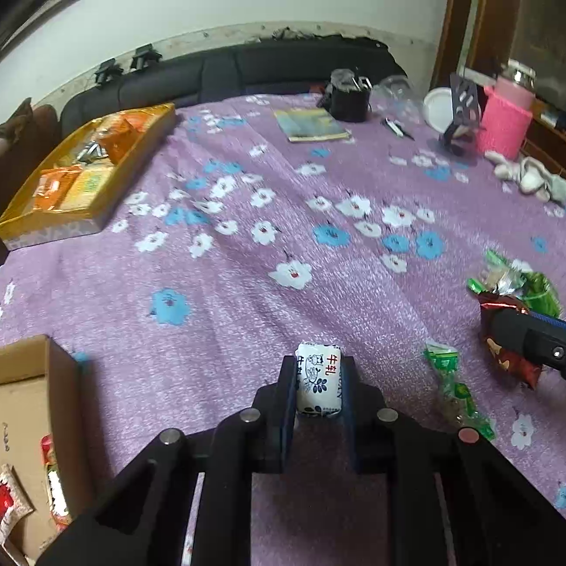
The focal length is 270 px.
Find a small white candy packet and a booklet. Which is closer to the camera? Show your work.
Small white candy packet: at (319, 379), depth ≈ 11.5 cm
Booklet: at (313, 124), depth ≈ 30.9 cm
Depths: 11.5 < 30.9
Closer: small white candy packet
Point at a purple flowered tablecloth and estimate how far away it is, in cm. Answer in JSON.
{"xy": [278, 244], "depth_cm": 17.9}
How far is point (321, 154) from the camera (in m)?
0.262
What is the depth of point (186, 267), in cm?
16.2
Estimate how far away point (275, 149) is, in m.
0.261
